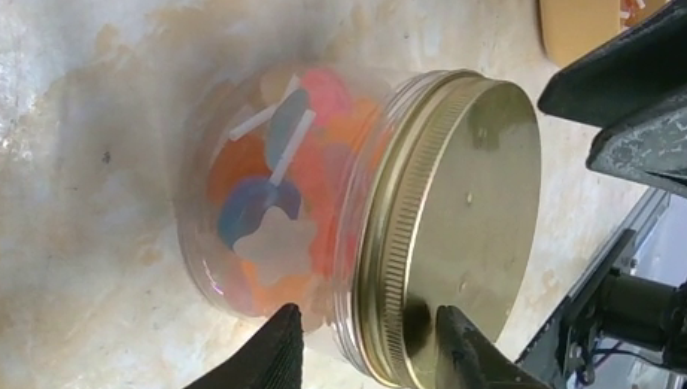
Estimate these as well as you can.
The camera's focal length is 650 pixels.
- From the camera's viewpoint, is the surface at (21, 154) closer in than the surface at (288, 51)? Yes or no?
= yes
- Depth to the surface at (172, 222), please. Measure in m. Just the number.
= 0.170
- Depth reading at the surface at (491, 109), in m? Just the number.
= 0.154
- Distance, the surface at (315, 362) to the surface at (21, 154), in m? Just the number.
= 0.139
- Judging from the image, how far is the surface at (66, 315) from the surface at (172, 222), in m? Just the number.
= 0.035
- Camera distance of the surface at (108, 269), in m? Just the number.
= 0.157
